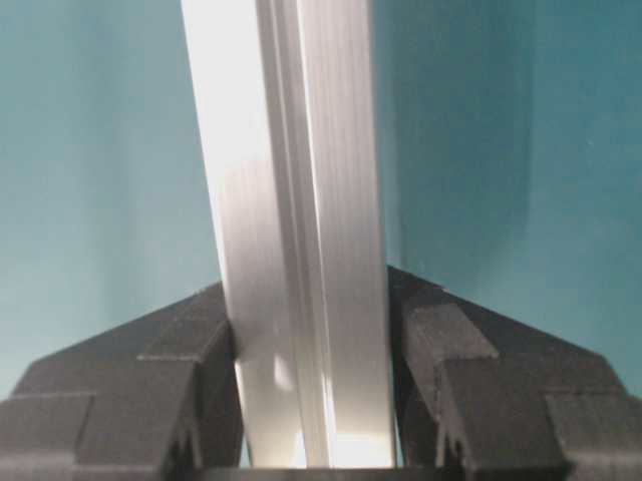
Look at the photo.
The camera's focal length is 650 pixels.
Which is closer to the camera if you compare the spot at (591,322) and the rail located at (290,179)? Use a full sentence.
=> Of the spot at (591,322) and the rail located at (290,179), nearest the camera position is the rail located at (290,179).
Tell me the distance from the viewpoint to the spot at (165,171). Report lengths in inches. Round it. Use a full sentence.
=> Seen from the camera, the spot at (165,171) lies at a depth of 11 inches.
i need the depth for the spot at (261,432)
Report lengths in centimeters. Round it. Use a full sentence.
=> In camera coordinates, the spot at (261,432) has a depth of 12 centimeters.
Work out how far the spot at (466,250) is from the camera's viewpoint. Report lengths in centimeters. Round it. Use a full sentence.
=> Measured from the camera, the spot at (466,250) is 28 centimeters away.
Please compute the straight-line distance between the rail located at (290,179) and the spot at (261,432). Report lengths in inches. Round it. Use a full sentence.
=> The vector from the rail located at (290,179) to the spot at (261,432) has a length of 2 inches.
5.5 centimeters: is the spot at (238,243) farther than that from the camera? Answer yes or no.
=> yes
